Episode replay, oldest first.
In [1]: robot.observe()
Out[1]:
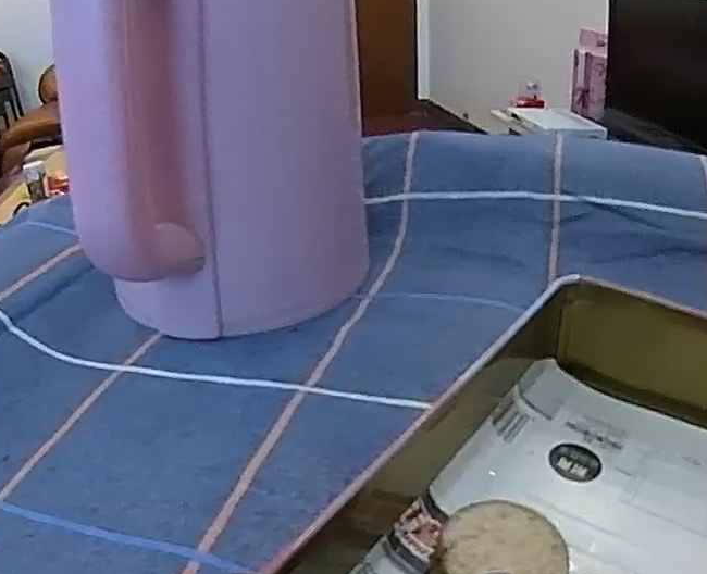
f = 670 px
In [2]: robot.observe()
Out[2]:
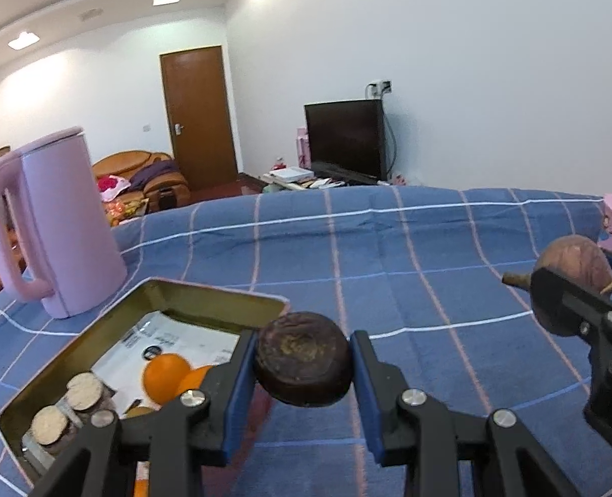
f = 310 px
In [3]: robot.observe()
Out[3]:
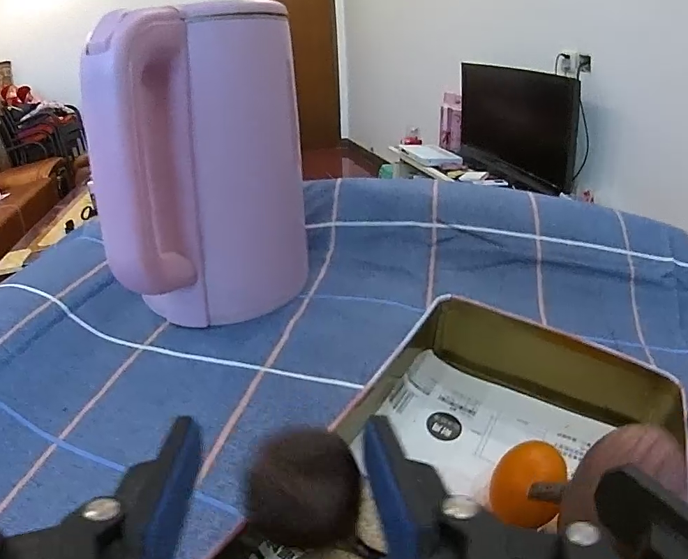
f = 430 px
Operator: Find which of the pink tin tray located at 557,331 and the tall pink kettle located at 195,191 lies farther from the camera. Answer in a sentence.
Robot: My answer is the tall pink kettle.
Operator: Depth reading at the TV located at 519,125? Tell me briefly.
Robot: Estimated at 1.614 m.
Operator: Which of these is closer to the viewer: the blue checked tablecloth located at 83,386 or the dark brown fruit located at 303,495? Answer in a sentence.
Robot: It looks like the dark brown fruit is nearer.
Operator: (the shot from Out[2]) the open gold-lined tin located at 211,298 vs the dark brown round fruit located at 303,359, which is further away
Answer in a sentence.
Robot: The farther one is the open gold-lined tin.
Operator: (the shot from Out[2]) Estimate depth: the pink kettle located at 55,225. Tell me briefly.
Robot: Depth: 0.260 m.
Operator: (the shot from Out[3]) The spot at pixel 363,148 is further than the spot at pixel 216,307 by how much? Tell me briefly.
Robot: 3.642 m.
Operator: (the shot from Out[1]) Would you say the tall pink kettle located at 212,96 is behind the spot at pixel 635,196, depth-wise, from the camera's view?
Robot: No.
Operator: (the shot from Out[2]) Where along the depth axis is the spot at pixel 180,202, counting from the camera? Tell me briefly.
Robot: Approximately 3.026 m.
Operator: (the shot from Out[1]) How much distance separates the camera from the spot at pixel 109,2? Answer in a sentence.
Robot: The depth is 0.195 m.
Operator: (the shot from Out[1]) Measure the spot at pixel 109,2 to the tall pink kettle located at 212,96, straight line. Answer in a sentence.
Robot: I get 0.072 m.
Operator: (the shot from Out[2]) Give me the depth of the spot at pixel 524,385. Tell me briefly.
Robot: Roughly 0.162 m.
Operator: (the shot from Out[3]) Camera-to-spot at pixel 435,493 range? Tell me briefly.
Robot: Roughly 0.082 m.
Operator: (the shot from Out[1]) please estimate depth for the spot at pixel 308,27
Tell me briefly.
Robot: Roughly 0.274 m.
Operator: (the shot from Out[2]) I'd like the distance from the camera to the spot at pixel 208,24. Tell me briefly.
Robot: 3.351 m.
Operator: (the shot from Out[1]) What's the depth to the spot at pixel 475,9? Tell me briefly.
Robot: Around 3.369 m.
